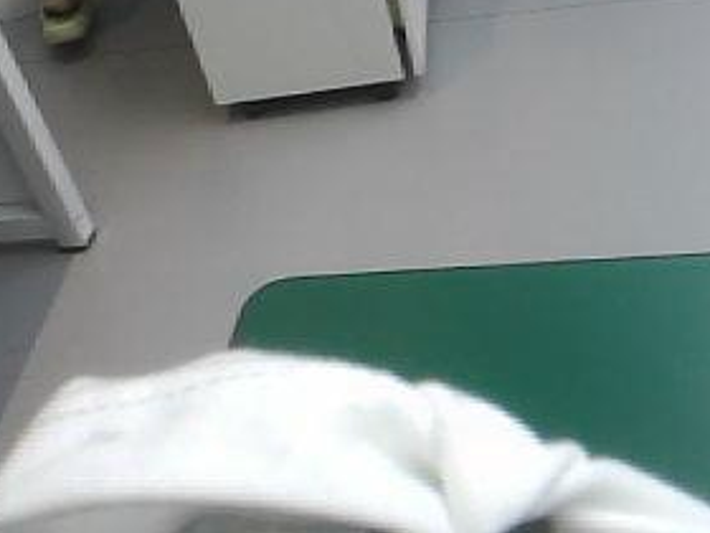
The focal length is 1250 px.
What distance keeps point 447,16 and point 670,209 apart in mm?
873

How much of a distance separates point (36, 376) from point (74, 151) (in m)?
0.674

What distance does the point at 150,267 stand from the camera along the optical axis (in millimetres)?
2369

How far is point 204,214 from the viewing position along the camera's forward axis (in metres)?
2.462

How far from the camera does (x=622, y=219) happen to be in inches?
85.59

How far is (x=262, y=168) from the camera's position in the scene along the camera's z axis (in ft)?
8.326

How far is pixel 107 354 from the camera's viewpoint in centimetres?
221.5

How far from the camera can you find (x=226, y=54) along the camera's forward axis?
2598 millimetres

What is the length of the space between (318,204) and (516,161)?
15.21 inches

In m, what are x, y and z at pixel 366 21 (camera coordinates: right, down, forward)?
(0.024, -0.493, 2.527)

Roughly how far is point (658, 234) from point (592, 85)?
0.491 m

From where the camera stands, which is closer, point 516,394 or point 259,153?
point 516,394

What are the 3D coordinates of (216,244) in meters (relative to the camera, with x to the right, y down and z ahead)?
(-0.257, -0.040, 2.378)

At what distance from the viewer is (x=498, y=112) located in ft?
8.207

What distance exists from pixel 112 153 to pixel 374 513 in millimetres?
2642

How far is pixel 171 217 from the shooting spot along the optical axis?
97.60 inches

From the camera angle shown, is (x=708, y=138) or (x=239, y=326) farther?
(x=708, y=138)

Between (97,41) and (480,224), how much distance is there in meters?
1.249

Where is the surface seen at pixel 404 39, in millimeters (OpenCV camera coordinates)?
(104, -473, 2608)

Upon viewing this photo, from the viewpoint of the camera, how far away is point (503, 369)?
0.763 meters

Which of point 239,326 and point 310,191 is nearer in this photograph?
point 239,326
